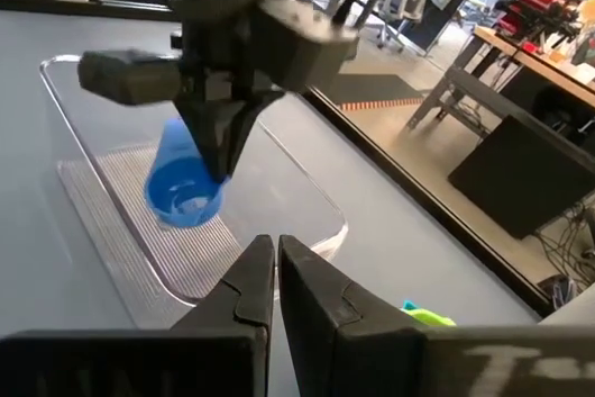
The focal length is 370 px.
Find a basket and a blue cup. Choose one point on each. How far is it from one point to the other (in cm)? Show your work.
Basket: pixel (116, 256), depth ≈ 30.6 cm
Blue cup: pixel (182, 185), depth ≈ 28.1 cm
Difference across the image ≈ 8.4 cm
Depth difference = 30.6 - 28.1 = 2.5 cm
Total distance = sqrt(difference across the image^2 + depth difference^2) = sqrt(8.4^2 + 2.5^2) = 8.8 cm
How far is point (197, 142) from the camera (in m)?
0.26
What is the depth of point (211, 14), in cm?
20.8
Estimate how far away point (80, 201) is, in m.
0.33
